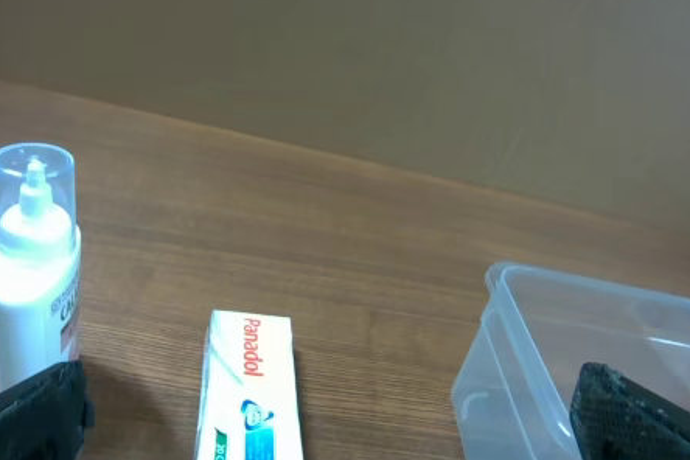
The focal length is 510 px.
To reach the white box at (247, 446), the bottle would have to move horizontally in the image, toward the right.
The white box at (247, 446) is the target; the vertical direction the bottle needs to travel in the image is down.
